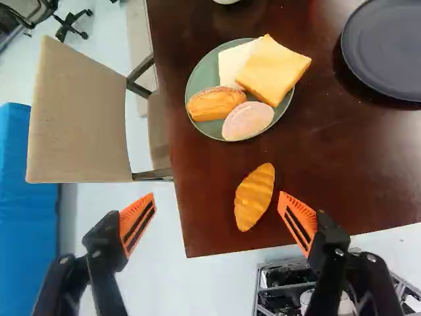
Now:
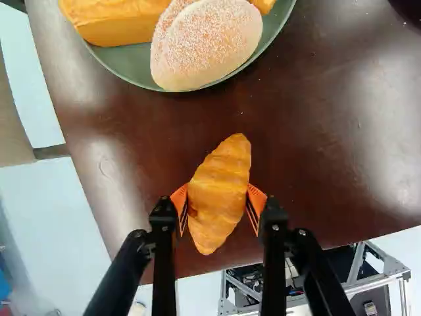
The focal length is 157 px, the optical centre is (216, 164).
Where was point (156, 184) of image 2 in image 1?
[215, 189]
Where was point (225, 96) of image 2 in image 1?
[256, 143]
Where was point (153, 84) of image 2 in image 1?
[222, 138]
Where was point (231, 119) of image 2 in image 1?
[259, 154]
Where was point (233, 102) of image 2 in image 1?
[260, 146]
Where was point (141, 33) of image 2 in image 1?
[218, 117]
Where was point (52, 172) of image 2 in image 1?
[119, 198]
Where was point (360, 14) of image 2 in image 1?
[330, 101]
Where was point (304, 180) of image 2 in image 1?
[305, 190]
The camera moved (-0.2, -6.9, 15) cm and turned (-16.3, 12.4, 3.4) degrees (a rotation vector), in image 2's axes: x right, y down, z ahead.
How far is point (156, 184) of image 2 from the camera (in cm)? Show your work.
Match in image 1: (215, 189)
Lens distortion: small
Without the rotation = (215, 189) rotated by (16.3, -12.4, -3.4) degrees = (180, 145)
Shift in y = 145 − 184 = -39 px
Pixels from centre = 145 − 164 = -19 px
Depth = (focal length × move down − pixels from centre × move ahead) ÷ shift = (157 × (-6.9) − (-19) × 15) ÷ (-39) = (-1083.3 − (-285)) ÷ (-39) = -798.3 ÷ (-39) = 20.5 cm
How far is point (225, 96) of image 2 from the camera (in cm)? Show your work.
Match in image 1: (256, 143)
Lens distortion: small
Without the rotation = (256, 143) rotated by (16.3, -12.4, -3.4) degrees = (220, 94)
Shift in x = 220 − 225 = -5 px, too small to triangulate
Depth by eye ≈ 18.1 cm
